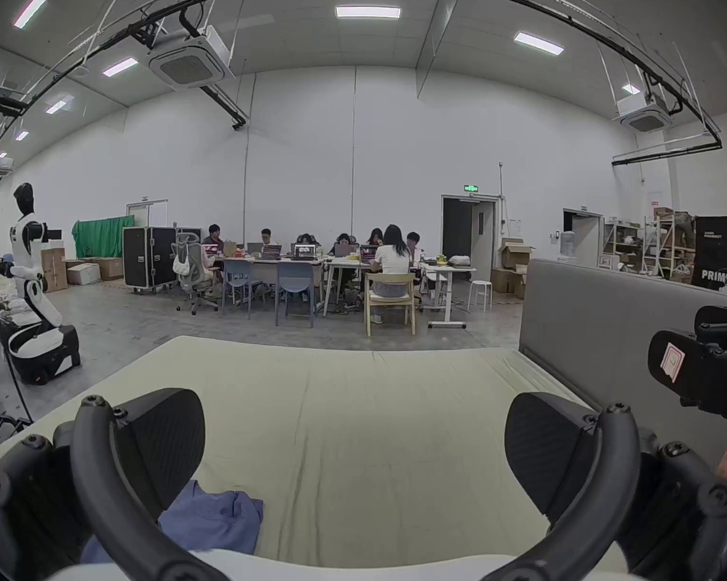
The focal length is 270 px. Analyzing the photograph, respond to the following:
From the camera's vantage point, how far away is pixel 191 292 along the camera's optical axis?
3.335m

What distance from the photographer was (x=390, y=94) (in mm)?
5312

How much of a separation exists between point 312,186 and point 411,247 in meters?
2.945

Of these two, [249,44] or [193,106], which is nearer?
[249,44]

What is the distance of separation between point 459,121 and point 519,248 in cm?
337.0

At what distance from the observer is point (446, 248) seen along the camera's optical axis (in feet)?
22.325

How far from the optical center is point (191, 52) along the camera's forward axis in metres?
1.830

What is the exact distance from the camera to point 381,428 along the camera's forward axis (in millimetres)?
797

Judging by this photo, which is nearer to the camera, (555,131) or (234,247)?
(234,247)

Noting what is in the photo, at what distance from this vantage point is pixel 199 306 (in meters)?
3.781

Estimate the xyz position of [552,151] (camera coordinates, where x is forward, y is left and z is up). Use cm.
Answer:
(558.0, -523.6, 365.3)

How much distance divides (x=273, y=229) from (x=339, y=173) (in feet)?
6.459

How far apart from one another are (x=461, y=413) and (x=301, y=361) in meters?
0.757

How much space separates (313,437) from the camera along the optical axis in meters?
0.739

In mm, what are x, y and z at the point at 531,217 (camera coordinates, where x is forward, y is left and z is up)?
(5936, -4343, 1781)

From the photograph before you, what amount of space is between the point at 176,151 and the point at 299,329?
6276mm

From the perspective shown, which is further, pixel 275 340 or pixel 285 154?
pixel 285 154

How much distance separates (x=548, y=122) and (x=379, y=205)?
555.3cm

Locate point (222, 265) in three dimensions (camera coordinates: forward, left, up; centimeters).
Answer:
(389.3, 221.4, 35.9)

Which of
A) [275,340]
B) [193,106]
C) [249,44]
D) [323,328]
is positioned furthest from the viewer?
[193,106]

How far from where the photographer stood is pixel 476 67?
4.716 m

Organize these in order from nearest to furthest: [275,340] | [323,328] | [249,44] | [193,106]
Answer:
[275,340], [323,328], [249,44], [193,106]

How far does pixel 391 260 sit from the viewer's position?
2.908m
